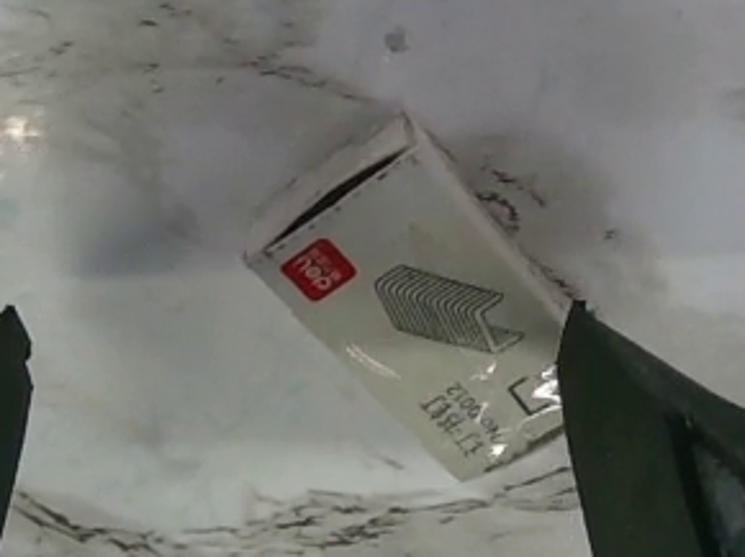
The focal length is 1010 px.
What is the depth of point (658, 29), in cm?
14.6
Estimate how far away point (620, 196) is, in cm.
15.9
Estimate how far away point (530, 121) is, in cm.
15.3
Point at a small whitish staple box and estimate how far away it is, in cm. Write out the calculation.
Pixel: (417, 301)
Edge pixels: (317, 172), (541, 443)
Size in pixels = √((541 - 317)² + (443 - 172)²) = 352 px
Physical size ≈ 5.7 cm
Depth = focal length · physical size / size in pixels = 1010 · 5.7 / 352 = 16.4 cm
